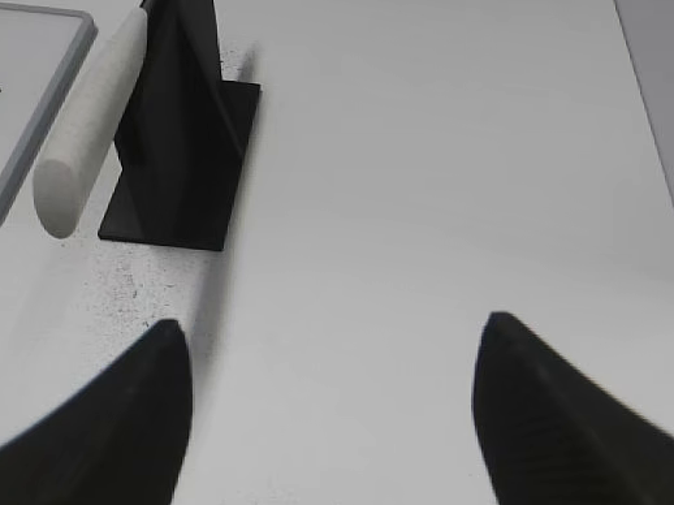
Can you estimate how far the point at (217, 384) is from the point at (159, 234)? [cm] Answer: Somewhere around 10.2 cm.
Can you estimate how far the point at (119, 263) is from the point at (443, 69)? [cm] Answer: Somewhere around 29.2 cm.
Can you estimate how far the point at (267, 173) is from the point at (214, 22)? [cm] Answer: Somewhere around 11.2 cm.
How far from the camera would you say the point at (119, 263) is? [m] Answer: 0.392 m.
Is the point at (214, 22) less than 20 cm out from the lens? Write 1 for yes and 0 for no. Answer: 0
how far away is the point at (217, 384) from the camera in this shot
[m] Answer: The depth is 0.352 m.
